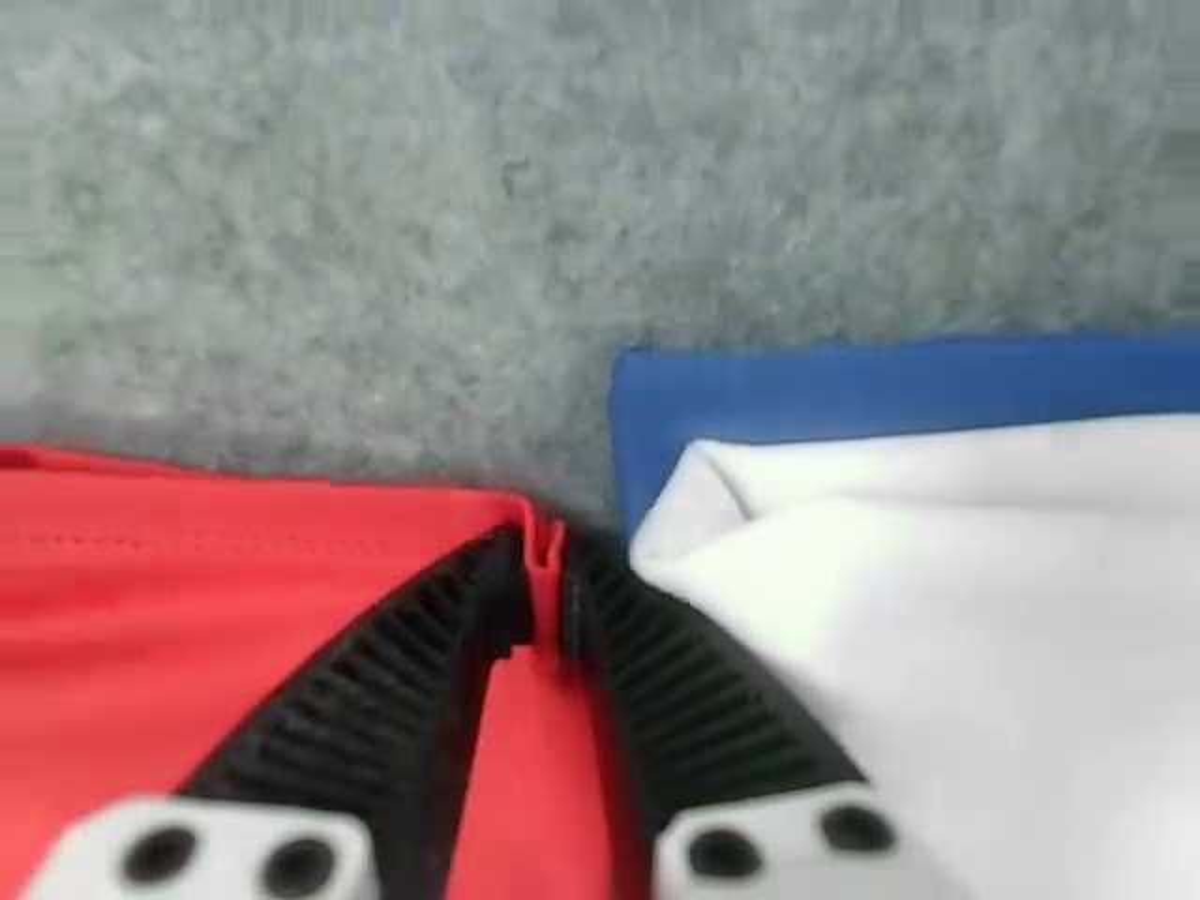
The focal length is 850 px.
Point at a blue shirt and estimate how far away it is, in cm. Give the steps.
Position in the image: (844, 385)
Edge pixels: (611, 447), (1125, 333)
Span in pixels = √((1125 - 611)² + (447 - 333)²) = 526 px
Real span ≈ 6.2 cm
Distance from the camera = focal length × real span / span in pixels = 850 × 6.2 / 526 = 10.0 cm
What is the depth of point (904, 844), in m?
0.074
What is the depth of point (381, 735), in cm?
8.8
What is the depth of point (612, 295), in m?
0.110
